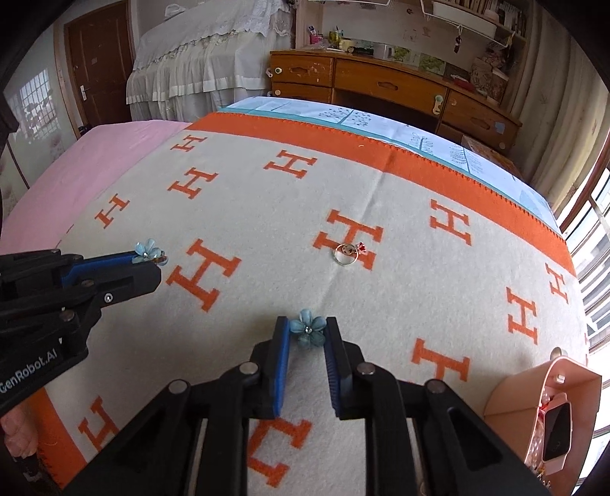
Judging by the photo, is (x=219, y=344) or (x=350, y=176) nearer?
(x=219, y=344)

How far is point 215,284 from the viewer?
0.148 meters

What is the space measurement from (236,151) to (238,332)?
0.217 m

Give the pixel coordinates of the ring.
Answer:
(348, 254)

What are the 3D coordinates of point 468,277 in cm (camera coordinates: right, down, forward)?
(13.1, 1.2, 15.4)

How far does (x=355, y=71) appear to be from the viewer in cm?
72.9

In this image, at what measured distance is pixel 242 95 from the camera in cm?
96.0

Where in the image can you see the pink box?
(515,397)

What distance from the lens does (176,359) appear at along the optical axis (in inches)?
4.62

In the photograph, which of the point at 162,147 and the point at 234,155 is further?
the point at 162,147

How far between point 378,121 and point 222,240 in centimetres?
33.3

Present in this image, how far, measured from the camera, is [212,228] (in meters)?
0.177

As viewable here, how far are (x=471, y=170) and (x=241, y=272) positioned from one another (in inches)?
13.28

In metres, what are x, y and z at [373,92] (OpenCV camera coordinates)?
(0.289, -0.726, 0.771)

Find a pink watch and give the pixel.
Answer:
(557, 431)

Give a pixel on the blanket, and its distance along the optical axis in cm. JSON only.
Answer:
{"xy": [381, 305], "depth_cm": 14.1}

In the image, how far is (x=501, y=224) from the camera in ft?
0.635

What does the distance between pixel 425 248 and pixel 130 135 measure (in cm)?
106.2

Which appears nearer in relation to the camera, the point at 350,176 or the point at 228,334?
the point at 228,334

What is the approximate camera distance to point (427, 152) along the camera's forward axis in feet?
0.896

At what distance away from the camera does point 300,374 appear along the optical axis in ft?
0.385
